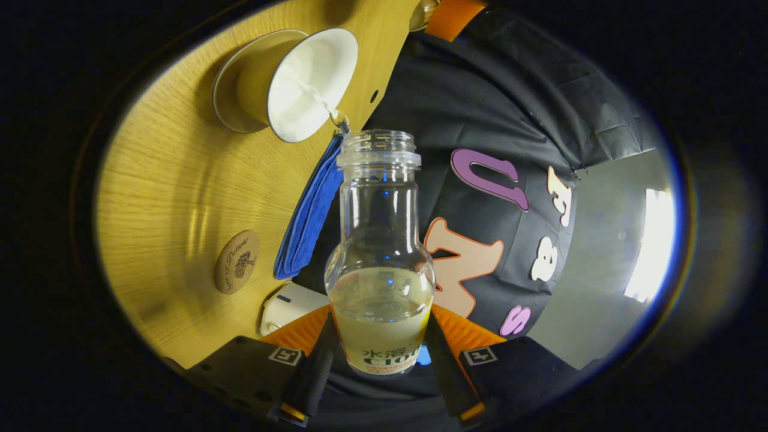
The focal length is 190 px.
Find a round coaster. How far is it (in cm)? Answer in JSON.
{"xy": [243, 251], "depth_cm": 21.3}
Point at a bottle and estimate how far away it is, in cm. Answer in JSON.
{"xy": [380, 267], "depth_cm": 8.9}
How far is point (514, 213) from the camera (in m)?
0.648
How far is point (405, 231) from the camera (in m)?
0.093
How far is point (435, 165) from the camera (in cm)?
61.1
